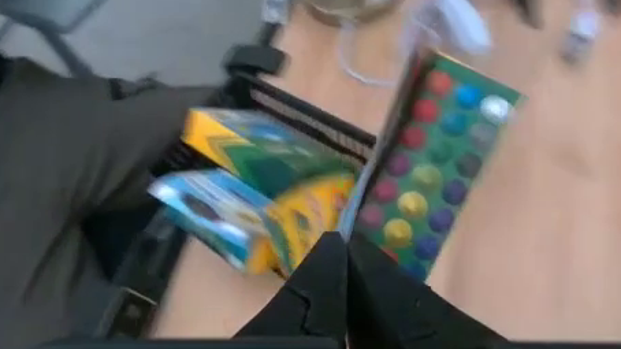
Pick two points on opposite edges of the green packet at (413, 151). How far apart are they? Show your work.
Physical span ≈ 2.8 cm
Endpoints: (381, 134), (474, 183)
Apparent span = √((474 − 381)² + (183 − 134)²) = 105 px
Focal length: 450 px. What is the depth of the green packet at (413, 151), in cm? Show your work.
Depth = focal length × physical span ÷ apparent span = 450 × 2.8 ÷ 105 = 12.0 cm
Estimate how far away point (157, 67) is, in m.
1.65
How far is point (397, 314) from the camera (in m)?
0.07
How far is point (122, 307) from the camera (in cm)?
28.7
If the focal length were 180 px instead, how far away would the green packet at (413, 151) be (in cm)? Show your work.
Depth = focal length × physical span ÷ apparent span = 180 × 2.8 ÷ 105 = 4.8 cm
